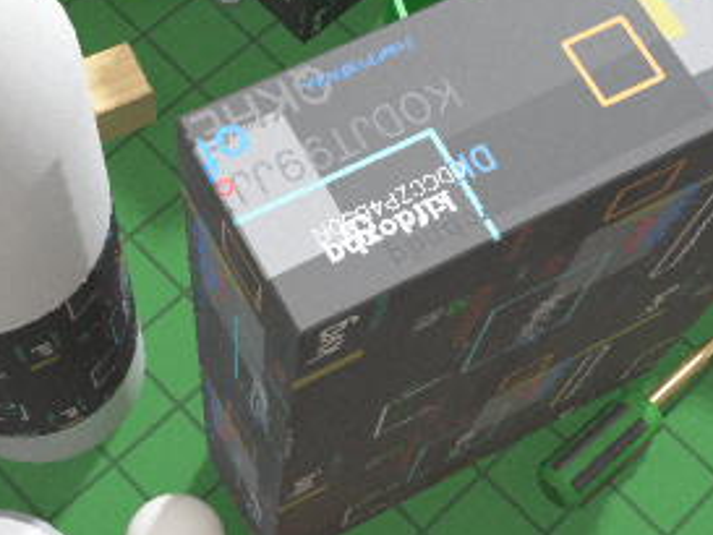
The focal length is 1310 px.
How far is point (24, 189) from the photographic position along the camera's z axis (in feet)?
1.098

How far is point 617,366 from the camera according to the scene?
1.707ft

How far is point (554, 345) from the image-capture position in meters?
0.416

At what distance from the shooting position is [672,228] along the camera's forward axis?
1.168 ft

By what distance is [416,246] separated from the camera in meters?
0.278
